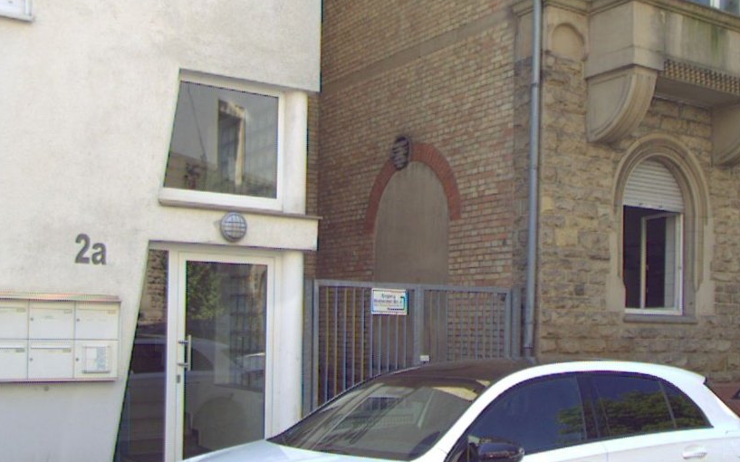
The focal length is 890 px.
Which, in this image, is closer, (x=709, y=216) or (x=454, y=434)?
(x=454, y=434)

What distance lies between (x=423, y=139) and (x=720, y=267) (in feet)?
14.9

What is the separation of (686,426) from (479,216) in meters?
6.63

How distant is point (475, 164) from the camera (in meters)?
11.8

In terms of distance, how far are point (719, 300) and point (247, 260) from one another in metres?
6.92

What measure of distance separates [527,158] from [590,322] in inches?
85.4

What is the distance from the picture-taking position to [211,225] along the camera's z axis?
8.43 m

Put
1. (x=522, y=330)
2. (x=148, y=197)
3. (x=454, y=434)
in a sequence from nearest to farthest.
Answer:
(x=454, y=434) < (x=148, y=197) < (x=522, y=330)

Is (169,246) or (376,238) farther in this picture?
(376,238)

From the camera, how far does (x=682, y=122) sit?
1234 centimetres

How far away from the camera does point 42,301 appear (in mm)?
7448

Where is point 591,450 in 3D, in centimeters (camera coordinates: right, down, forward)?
(116, 110, 458)

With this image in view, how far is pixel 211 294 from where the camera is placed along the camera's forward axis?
10.4 m

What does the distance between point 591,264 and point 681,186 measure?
2198 mm

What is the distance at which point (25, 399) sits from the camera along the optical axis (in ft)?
24.3

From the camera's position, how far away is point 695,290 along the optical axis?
1234cm

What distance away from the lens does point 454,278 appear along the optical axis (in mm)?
12021

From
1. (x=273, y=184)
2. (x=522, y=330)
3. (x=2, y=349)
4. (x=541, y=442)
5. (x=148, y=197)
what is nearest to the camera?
(x=541, y=442)

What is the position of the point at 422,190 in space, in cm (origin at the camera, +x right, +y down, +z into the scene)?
(75, -54, 1276)

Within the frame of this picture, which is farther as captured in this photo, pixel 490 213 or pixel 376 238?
pixel 376 238

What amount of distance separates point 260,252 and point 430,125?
14.9 ft

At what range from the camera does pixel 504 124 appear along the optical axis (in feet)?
37.1

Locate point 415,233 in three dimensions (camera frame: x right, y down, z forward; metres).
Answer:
(0.65, 0.04, 12.81)
